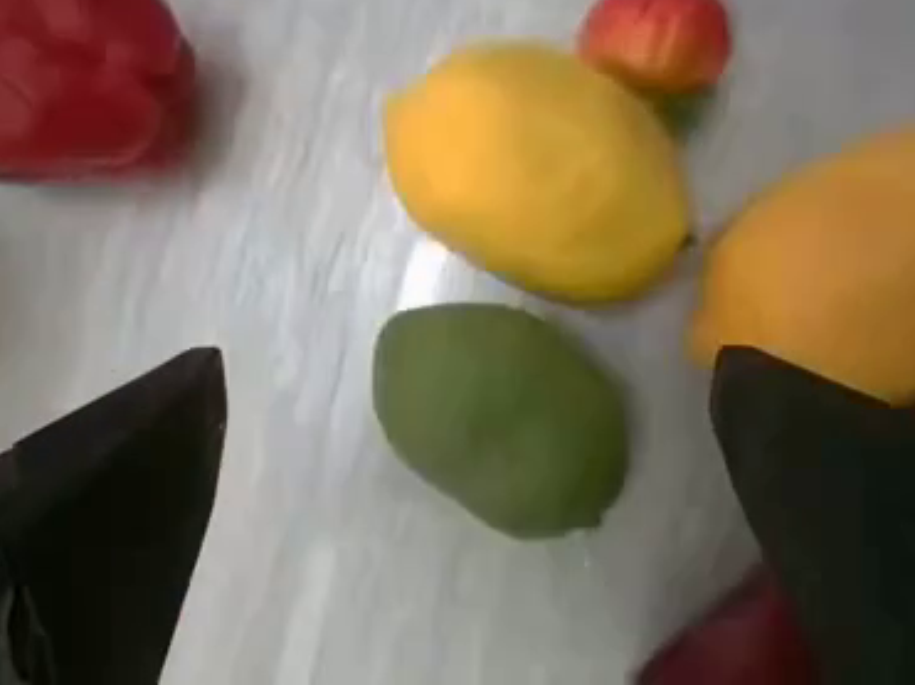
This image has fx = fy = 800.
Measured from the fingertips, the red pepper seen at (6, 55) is 5 inches away.
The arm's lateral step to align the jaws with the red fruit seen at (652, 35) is 2 inches to the right.
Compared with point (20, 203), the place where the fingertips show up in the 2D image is lower.
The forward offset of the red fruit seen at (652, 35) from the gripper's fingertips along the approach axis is 3 inches.
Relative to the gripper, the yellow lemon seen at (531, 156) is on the right.
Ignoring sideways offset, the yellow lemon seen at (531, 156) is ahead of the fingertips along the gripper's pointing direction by 2 inches.
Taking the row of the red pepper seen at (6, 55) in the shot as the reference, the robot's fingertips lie below it.
